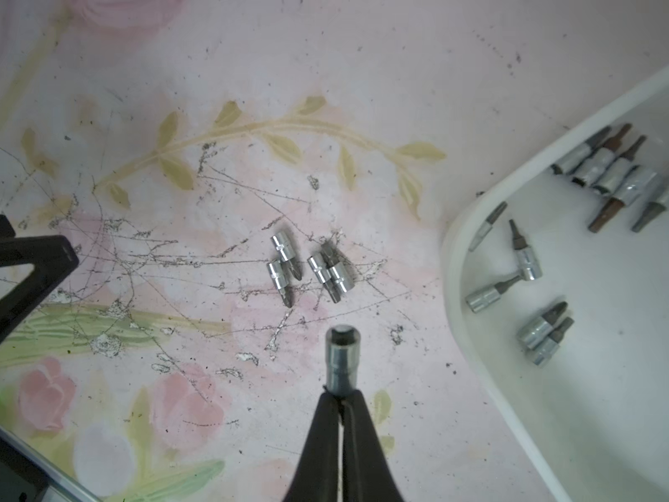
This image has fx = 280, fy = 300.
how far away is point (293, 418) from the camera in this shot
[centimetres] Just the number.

21.4

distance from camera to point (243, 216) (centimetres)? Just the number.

19.6

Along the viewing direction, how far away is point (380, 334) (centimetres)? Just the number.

19.4

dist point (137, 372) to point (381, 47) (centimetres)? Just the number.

28.2

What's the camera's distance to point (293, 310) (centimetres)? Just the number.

20.1

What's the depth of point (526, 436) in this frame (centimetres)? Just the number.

12.2

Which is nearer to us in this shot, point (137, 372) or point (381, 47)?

point (381, 47)

